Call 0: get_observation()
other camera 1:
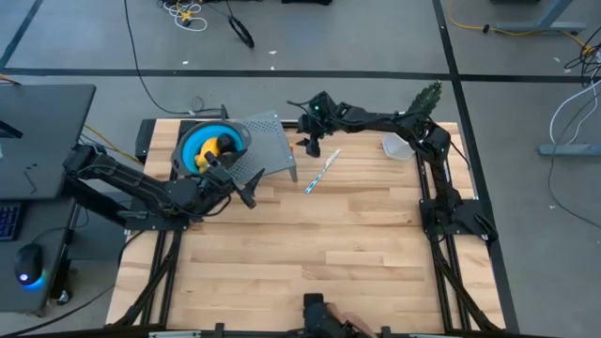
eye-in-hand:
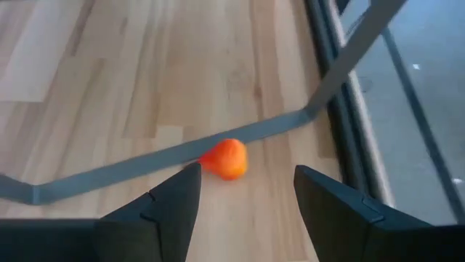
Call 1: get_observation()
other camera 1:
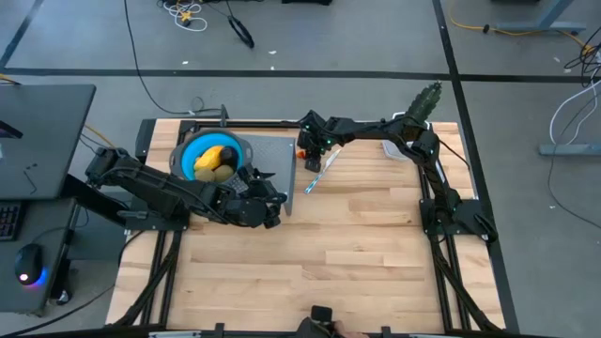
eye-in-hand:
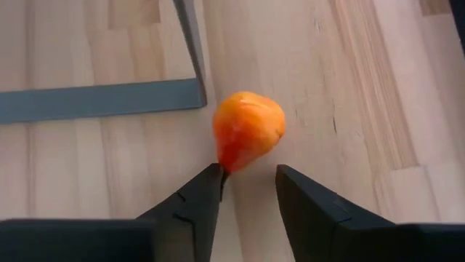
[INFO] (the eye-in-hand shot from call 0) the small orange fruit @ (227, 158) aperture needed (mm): 32
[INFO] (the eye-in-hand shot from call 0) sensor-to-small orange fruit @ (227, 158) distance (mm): 169
